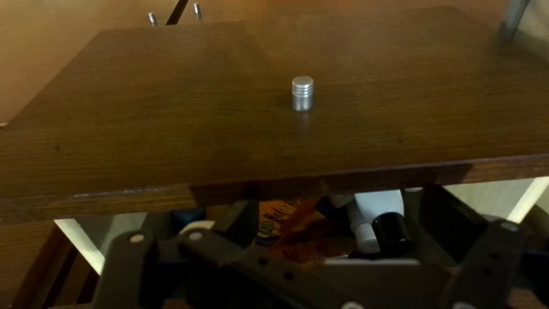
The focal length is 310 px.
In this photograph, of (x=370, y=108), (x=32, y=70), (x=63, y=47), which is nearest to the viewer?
(x=370, y=108)

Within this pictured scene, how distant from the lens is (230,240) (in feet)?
0.37

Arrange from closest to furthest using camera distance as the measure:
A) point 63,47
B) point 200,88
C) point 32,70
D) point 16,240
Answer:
point 200,88 < point 16,240 < point 32,70 < point 63,47

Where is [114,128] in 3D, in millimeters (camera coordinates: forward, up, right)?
(184, 17, -95)

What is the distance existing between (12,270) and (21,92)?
1.009 feet

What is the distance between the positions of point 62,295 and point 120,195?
153 mm

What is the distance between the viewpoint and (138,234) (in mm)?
106

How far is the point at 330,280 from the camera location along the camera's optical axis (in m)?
0.08

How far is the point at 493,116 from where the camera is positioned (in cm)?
17.6

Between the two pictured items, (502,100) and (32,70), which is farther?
(32,70)

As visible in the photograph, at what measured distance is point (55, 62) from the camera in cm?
50.7

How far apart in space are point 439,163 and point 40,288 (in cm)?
28.1

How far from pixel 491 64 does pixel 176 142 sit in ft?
0.73

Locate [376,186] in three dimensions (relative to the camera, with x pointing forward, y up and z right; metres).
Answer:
(0.154, -0.014, 0.049)

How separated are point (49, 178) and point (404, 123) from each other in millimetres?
185

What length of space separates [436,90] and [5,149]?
0.26 m

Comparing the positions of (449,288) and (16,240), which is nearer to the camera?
(449,288)

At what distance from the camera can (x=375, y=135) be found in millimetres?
167

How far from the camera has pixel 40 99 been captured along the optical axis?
0.21m

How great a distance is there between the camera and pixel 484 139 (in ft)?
0.53

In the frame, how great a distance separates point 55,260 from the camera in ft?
0.82

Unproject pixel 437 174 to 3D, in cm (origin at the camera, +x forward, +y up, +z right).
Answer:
(15.2, -0.8, 7.8)

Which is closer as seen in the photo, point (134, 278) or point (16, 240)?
point (134, 278)
